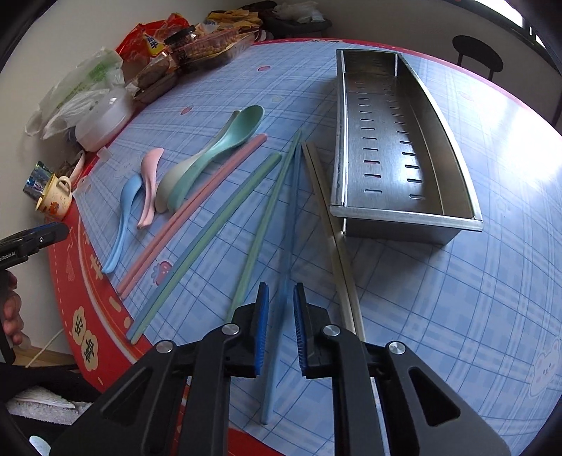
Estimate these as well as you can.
How far does the camera sit from the empty steel utensil tray at pixel x=456, y=224, in centimetres?
=> The depth is 9 centimeters.
How far does the camera sit from pixel x=195, y=64, in centimetres?
=> The depth is 38 centimeters.
How far does the camera sit from pixel x=237, y=362, in centimetres?
=> The depth is 6 centimeters.
How far does the camera sit from pixel x=148, y=294, in centimetres?
=> The depth is 17 centimeters.
How far does the camera sit from pixel x=311, y=82, in centimetres?
=> The depth is 25 centimeters.
How far does the camera sit from pixel x=171, y=272, in centimetres?
=> The depth is 17 centimeters.
Depth reading at pixel x=394, y=328, in centimetres?
=> Maybe 11 centimeters.
Can you tell how far pixel x=404, y=304 is from the camera, in centimetres?
=> 12 centimeters or so.
